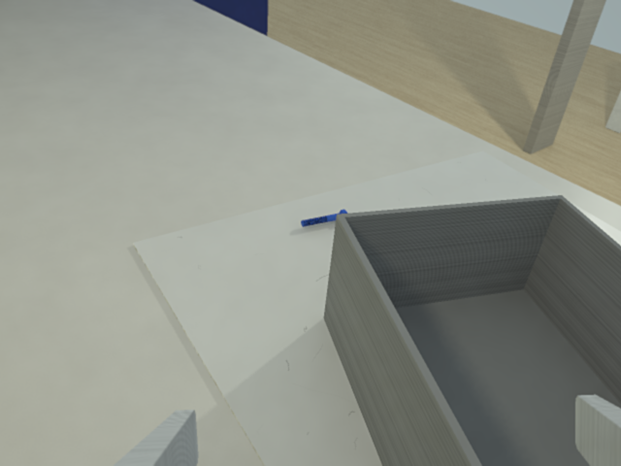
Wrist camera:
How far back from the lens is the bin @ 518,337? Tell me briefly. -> About 36.2 cm.
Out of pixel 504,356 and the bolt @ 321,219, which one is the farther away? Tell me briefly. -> The bolt @ 321,219, I'd say.
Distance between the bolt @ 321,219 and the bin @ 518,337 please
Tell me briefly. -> They're about 18.2 cm apart.
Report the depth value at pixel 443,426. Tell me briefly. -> I'd estimate 21.0 cm.
